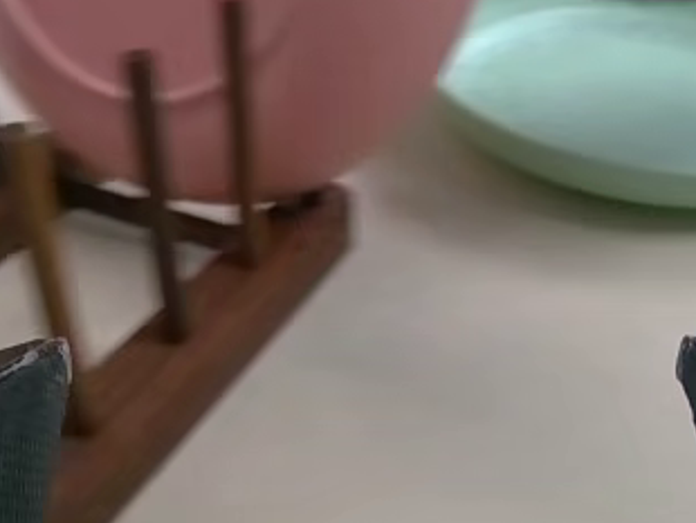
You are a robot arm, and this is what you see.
The real-world distance between point column 319, row 391 and point column 50, row 216 is approximately 9.6 centimeters.
Point column 564, row 319 sits 26.1 centimeters from the camera.
In terms of distance to the camera, between point column 50, row 216 and point column 227, row 380 the larger belongs to point column 227, row 380.
From where the picture was taken, point column 102, row 7 is about 25.3 centimeters away.
Between point column 616, row 180 and point column 77, row 476, the lens is nearest to point column 77, row 476.
From where the picture was taken, point column 319, row 391 is about 23.6 centimeters away.
The straight-line distance between point column 616, row 180 and point column 102, row 7 is 17.0 centimeters.
